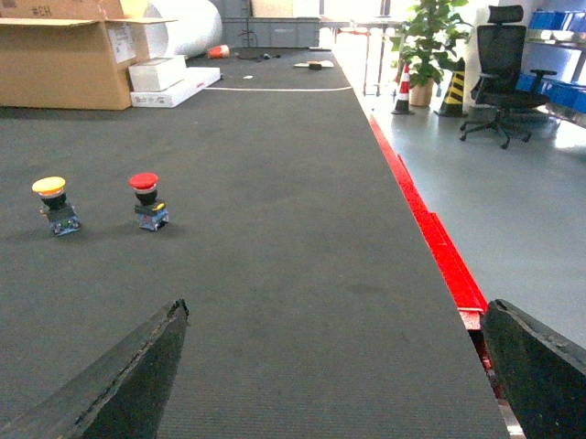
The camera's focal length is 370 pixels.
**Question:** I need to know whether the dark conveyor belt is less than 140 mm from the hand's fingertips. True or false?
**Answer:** False.

